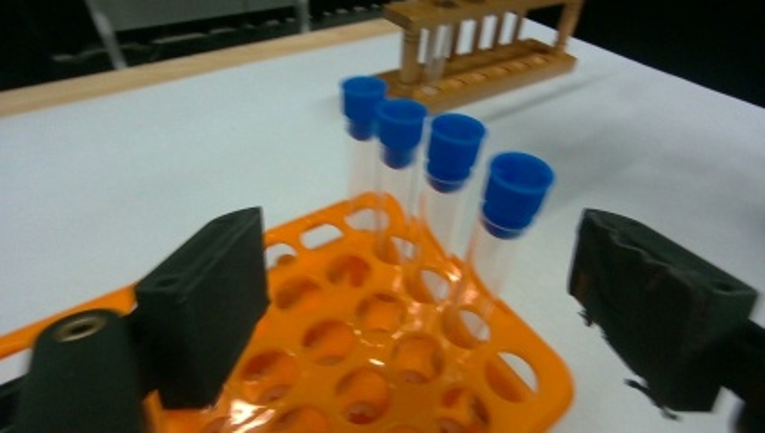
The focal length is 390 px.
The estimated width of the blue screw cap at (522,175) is 14 mm.
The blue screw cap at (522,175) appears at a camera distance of 101 mm.
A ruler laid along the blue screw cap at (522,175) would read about 23 mm.
